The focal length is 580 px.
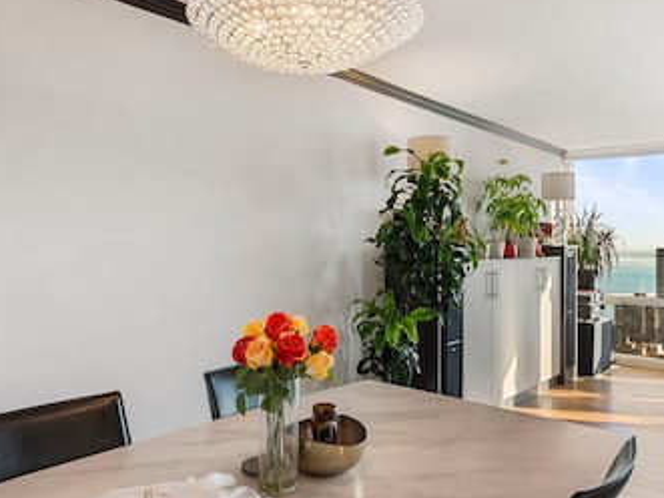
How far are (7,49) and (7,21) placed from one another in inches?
4.3

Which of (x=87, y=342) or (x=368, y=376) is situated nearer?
(x=87, y=342)

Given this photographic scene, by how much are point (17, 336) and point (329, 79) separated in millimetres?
2348

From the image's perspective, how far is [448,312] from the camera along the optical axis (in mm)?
3987

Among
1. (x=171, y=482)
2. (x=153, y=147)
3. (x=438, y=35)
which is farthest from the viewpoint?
(x=438, y=35)

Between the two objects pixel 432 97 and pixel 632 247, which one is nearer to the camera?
pixel 432 97

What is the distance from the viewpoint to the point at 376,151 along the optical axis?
409 cm

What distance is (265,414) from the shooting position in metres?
1.39

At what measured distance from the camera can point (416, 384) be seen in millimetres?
3919

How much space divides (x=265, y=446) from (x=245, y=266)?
70.5 inches

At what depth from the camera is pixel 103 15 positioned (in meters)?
2.49

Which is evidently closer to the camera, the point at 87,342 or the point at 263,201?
the point at 87,342

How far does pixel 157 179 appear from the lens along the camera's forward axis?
2.68 metres

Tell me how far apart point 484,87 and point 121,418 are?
345cm

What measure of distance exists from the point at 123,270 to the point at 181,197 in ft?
1.50

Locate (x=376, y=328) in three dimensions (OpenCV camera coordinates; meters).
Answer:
(0.27, 0.49, 3.66)

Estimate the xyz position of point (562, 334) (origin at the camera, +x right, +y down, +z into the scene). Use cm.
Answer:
(225, 84, 583)

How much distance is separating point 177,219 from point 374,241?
1.51 metres

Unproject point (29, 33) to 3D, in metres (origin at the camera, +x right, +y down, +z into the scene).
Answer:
(-1.19, -0.85, 2.24)

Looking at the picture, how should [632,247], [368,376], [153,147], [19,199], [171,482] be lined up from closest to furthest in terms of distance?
[171,482]
[19,199]
[153,147]
[368,376]
[632,247]

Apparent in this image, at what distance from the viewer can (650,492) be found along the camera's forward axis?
10.7 feet

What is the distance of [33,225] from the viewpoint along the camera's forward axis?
7.37 feet

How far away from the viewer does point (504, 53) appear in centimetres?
352
